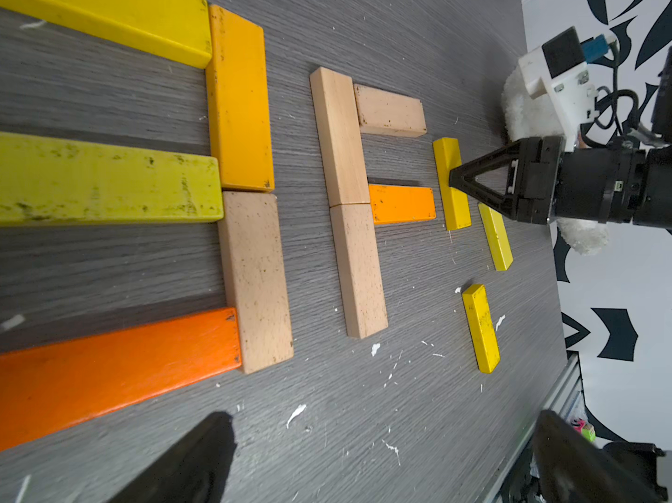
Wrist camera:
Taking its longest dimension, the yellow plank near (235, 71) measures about 9.2 cm.
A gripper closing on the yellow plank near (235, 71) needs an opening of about 3.2 cm.
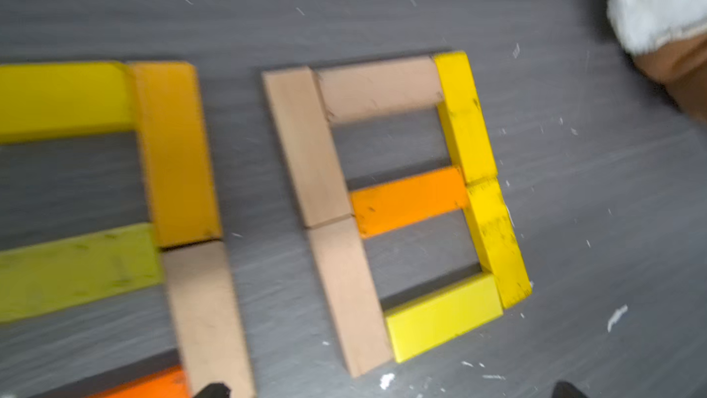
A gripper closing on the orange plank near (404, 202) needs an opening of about 2.9 cm.
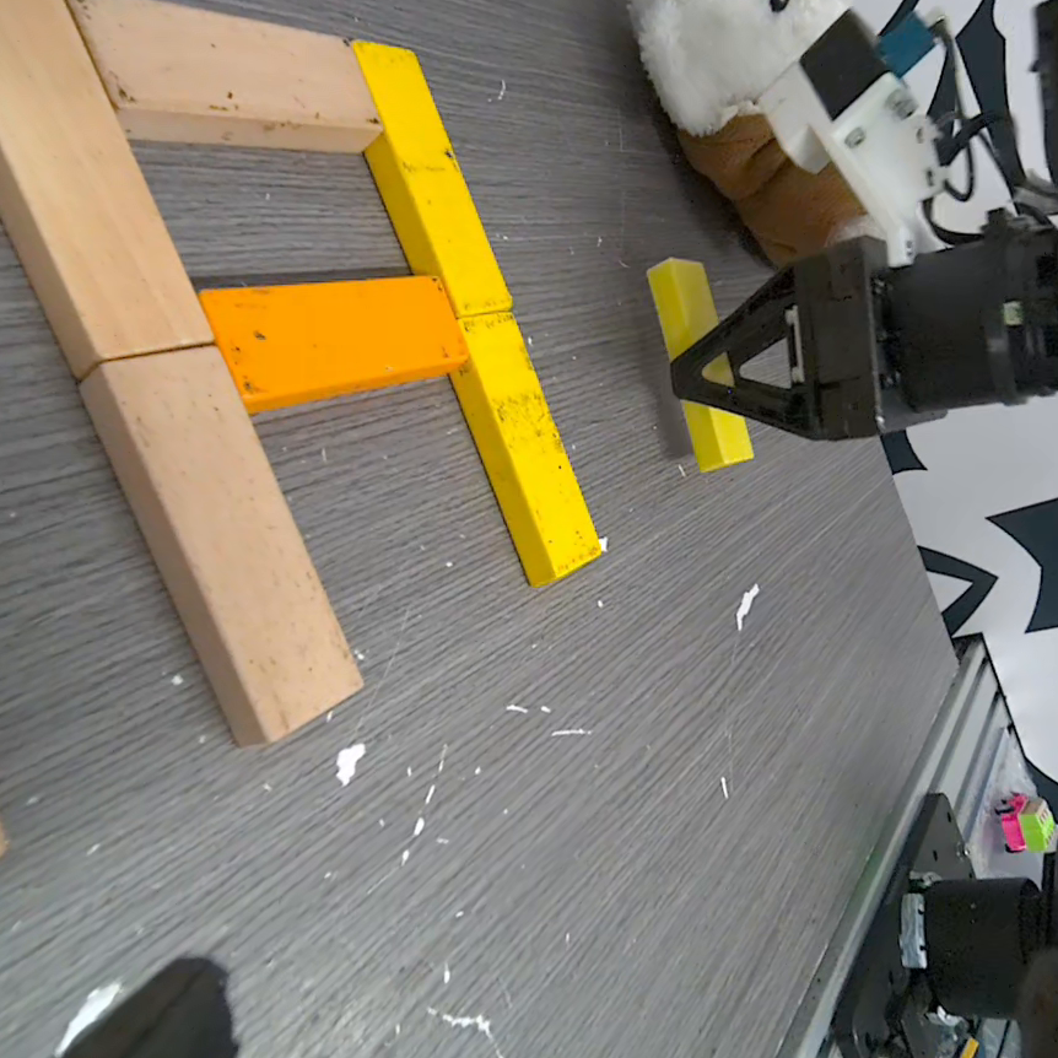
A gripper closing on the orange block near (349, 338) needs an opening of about 3.2 cm.
